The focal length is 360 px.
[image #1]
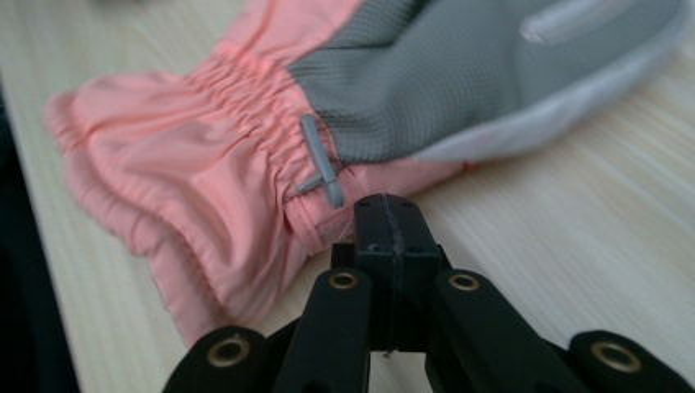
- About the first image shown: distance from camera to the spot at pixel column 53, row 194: 16 cm.
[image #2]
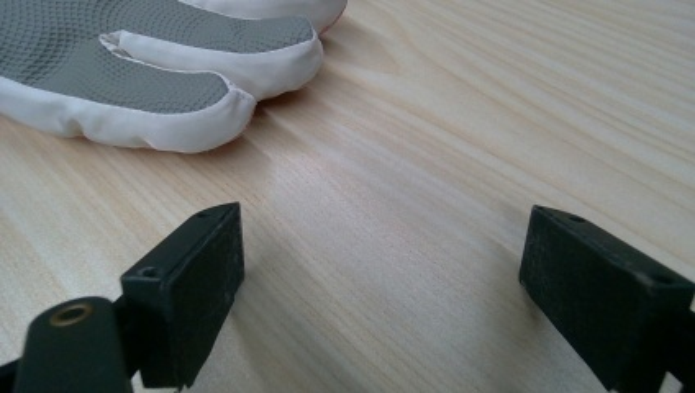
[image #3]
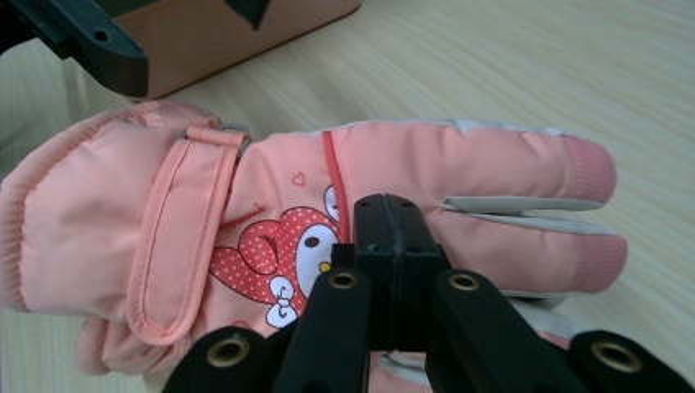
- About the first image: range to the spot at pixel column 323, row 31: 16 cm.
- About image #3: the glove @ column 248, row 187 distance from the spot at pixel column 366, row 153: 4 cm.
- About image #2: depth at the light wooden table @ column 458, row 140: 13 cm.
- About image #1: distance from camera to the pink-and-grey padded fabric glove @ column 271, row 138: 12 cm.
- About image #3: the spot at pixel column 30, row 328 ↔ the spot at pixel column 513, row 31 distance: 40 cm.
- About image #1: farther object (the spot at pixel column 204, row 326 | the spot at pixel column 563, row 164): The spot at pixel column 563, row 164.
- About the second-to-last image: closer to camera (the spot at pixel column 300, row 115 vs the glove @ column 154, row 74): The glove @ column 154, row 74.
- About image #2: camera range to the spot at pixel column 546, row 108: 13 cm.
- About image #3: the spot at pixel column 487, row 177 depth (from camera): 10 cm.
